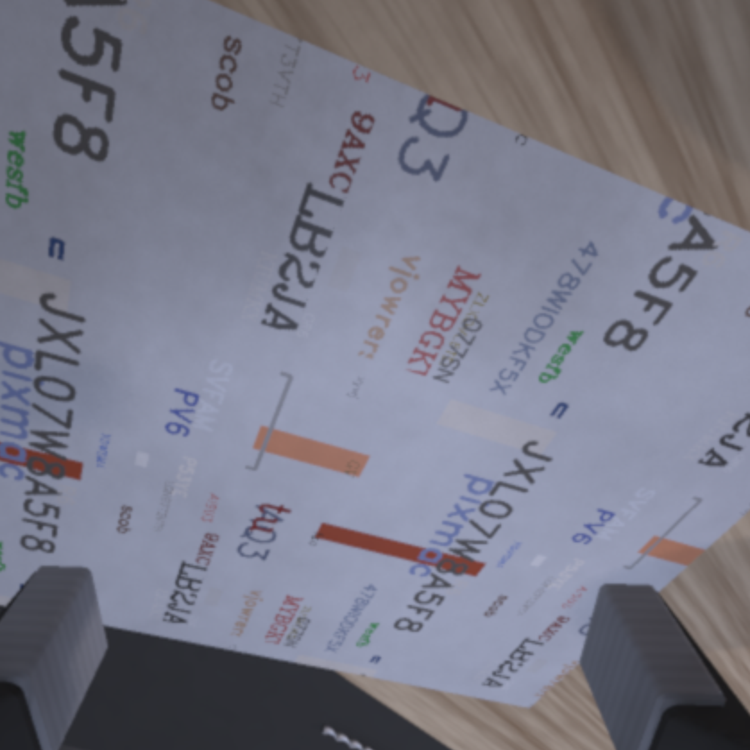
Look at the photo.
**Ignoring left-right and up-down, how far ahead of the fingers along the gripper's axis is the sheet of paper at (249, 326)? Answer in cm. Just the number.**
6.1

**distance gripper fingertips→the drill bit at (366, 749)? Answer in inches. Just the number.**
8.7

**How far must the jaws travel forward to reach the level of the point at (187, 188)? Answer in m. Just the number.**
0.055

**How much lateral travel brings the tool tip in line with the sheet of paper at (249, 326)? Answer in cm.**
2.5 to the left

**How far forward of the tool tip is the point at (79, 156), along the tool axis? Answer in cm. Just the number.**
5.4

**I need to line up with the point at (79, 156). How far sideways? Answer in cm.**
5.7 to the left

